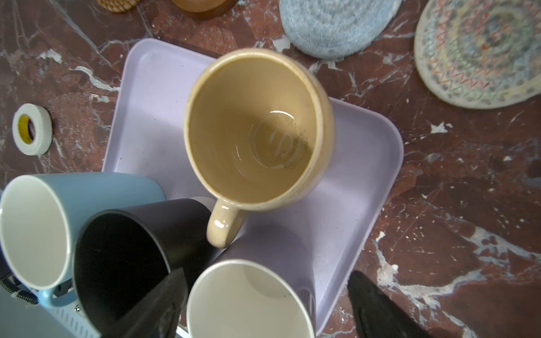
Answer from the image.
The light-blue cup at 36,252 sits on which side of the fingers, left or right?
The answer is left.
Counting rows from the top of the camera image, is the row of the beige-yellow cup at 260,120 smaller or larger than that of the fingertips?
The row number is smaller for the beige-yellow cup at 260,120.
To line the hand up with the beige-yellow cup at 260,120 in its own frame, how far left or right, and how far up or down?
You'd move 0.1 centimeters left and 4.7 centimeters up.
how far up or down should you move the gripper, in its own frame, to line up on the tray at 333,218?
The gripper should go 3.5 centimeters down.
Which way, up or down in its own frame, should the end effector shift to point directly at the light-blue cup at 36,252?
Shift down.
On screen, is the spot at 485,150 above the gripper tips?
Yes.
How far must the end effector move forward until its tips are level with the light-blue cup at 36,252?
About 4.5 centimeters, forward only.
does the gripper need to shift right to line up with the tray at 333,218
Yes.
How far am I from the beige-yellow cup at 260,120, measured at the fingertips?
About 12.3 centimeters straight-line.
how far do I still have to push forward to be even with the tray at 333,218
The tray at 333,218: 8.3 centimeters.
